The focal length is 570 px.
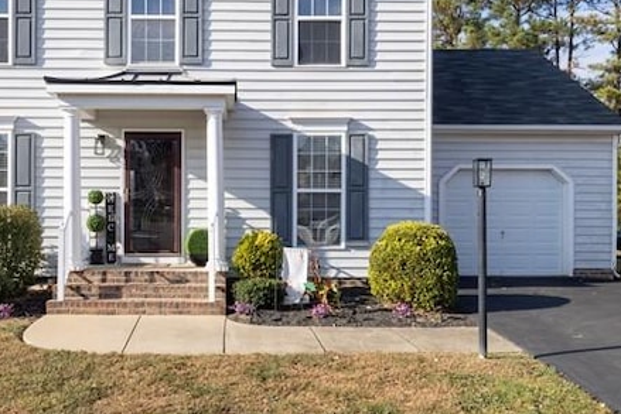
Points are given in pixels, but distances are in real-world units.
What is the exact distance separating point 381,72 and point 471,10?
1964cm

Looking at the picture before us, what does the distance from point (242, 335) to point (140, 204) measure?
3.92 m

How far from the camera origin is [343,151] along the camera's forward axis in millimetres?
10280

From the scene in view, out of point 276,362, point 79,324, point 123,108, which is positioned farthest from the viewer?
point 123,108

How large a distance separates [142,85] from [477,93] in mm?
7453

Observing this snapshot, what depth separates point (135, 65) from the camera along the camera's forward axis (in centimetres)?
982

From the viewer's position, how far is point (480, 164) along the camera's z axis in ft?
21.8

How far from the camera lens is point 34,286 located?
9.28 metres

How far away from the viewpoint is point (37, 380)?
16.7ft

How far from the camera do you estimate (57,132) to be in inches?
380

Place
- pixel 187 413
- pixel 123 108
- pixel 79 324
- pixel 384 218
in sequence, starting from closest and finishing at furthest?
pixel 187 413 → pixel 79 324 → pixel 123 108 → pixel 384 218

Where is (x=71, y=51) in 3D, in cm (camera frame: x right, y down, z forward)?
(-434, -280, 967)

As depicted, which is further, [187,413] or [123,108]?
[123,108]

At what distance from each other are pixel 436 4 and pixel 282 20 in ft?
62.6

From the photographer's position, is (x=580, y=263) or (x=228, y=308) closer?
(x=228, y=308)

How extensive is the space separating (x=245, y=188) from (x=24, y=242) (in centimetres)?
377

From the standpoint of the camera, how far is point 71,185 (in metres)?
8.74

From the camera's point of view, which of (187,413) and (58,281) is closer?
(187,413)

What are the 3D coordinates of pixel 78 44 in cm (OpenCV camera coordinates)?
(-421, -292, 968)

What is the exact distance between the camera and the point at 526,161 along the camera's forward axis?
11.9 m

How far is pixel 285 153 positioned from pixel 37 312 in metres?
4.83

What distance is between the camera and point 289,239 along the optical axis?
10.1 metres

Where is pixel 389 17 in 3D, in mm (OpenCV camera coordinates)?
(1332, -3432, 10424)
